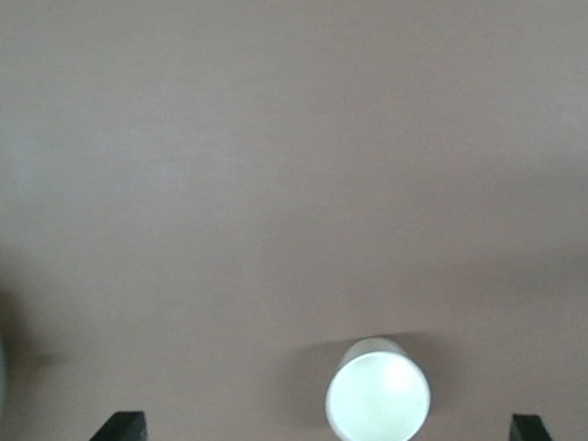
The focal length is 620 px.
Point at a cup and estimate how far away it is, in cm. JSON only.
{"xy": [379, 394], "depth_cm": 47.5}
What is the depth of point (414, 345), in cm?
55.5
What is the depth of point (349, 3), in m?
0.531
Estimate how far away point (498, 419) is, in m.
0.563
